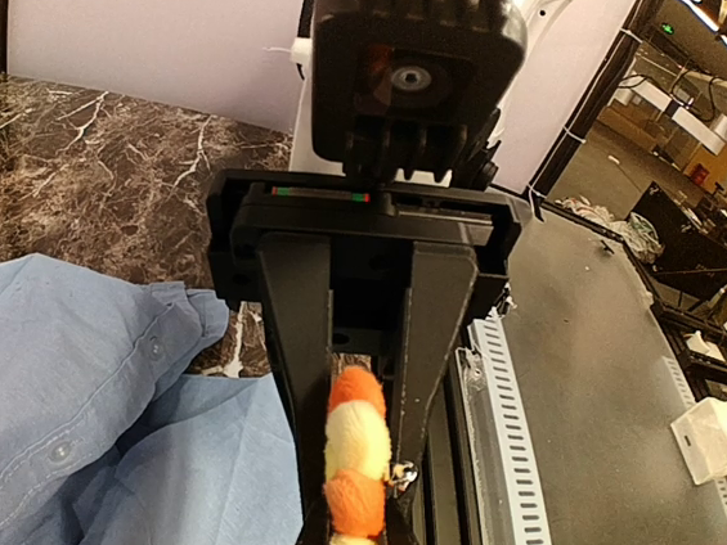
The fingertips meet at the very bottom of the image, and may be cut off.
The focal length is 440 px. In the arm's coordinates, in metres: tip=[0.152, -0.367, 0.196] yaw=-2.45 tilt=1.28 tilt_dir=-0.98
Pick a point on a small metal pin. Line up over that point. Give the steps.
Small metal pin: pixel (402, 472)
Spot straight below the gripper: (346, 520)
Offset right in the image ≈ 0.007 m
Offset up in the image ≈ 0.007 m
Image right, in the arm's axes = (cos(yaw), sin(yaw)) = (cos(-2.45), sin(-2.45)) = (-0.770, -0.638)
Image up, in the arm's axes = (-sin(yaw), cos(yaw)) = (0.638, -0.770)
Move = offset right · image right + offset up · image up = 0.007 · (-0.770, -0.638) + 0.007 · (0.638, -0.770) = (-0.001, -0.010) m
Goal = tip + move = (0.152, -0.367) + (-0.001, -0.010) = (0.151, -0.377) m
Distance to move = √((-0.001)² + (-0.010)²) = 0.010 m
Lined up already (within 0.02 m)? 0.010 < 0.02, so yes
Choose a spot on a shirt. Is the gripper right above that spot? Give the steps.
Shirt: pixel (85, 444)
Spot straight below the gripper: (346, 520)
Offset right in the image ≈ -0.089 m
Offset up in the image ≈ 0.044 m
Image right, in the arm's axes = (cos(yaw), sin(yaw)) = (cos(-2.45), sin(-2.45)) = (-0.770, -0.638)
Image up, in the arm's axes = (-sin(yaw), cos(yaw)) = (0.638, -0.770)
Move = offset right · image right + offset up · image up = -0.089 · (-0.770, -0.638) + 0.044 · (0.638, -0.770) = (0.097, 0.023) m
Goal = tip + move = (0.152, -0.367) + (0.097, 0.023) = (0.249, -0.344) m
Distance to move = √(0.097² + 0.023²) = 0.100 m
Lined up (within 0.02 m)? 0.100 ≥ 0.02, so no
